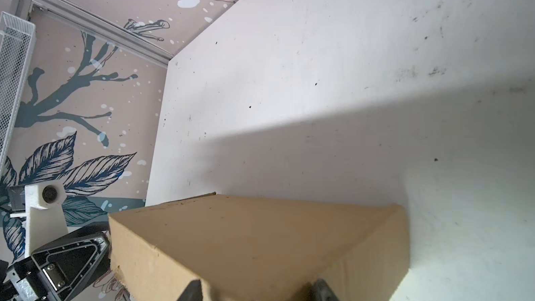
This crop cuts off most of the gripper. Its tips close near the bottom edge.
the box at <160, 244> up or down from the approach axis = down
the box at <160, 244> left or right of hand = left
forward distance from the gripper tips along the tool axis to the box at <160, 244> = 5.3 centimetres
